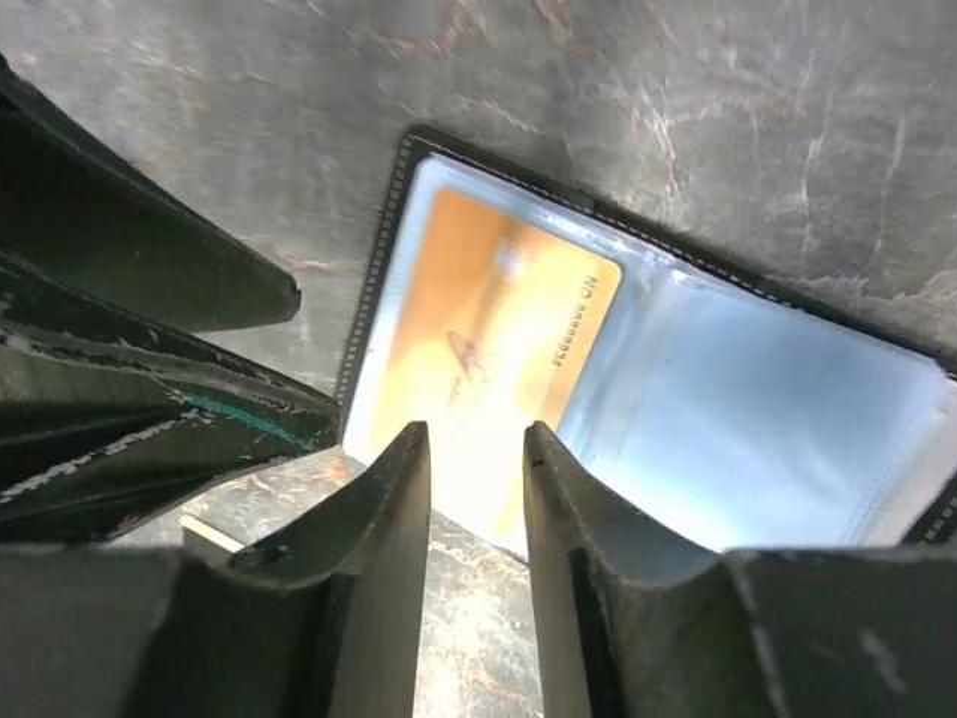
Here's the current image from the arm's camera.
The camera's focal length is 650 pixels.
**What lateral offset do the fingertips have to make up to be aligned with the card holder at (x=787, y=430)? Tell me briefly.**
About 69 millimetres right, I think.

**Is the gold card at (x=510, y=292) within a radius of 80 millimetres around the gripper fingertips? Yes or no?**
Yes

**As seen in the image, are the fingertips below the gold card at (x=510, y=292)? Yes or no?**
Yes.

